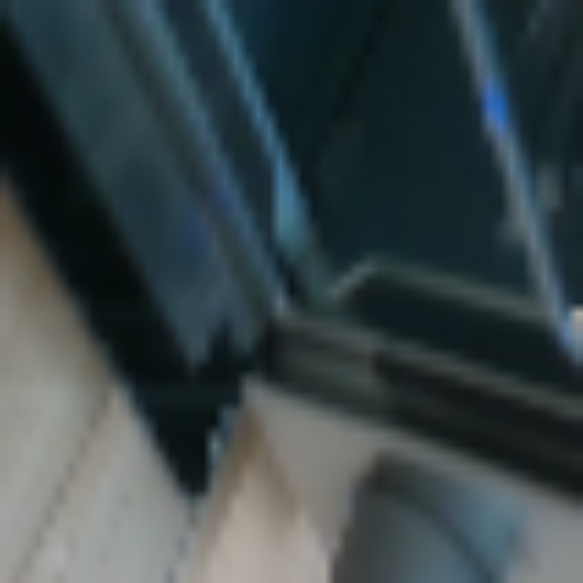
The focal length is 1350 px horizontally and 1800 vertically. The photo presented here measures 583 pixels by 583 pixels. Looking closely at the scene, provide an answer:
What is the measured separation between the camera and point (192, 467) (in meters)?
0.278

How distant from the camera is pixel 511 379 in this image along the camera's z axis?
245 millimetres

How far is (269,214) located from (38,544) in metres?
0.067

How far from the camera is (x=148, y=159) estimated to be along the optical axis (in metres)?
0.255

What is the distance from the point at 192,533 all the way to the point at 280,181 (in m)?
0.068

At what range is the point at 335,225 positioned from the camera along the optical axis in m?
0.276

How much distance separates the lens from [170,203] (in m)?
0.260

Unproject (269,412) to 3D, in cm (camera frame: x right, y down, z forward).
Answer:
(-0.5, 1.9, 27.8)

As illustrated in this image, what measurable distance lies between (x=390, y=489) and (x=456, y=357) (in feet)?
0.092

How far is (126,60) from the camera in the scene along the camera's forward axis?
24.9 centimetres

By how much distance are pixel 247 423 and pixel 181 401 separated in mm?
43

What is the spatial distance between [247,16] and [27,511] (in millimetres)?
84

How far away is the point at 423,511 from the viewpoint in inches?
10.41

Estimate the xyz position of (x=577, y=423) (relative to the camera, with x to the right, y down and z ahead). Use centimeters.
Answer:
(5.0, 1.7, 23.6)

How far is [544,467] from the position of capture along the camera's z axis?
23.8 centimetres

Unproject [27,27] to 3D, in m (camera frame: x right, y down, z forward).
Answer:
(-0.045, -0.034, 0.233)

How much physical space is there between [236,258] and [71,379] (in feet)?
0.123

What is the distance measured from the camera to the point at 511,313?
249 millimetres
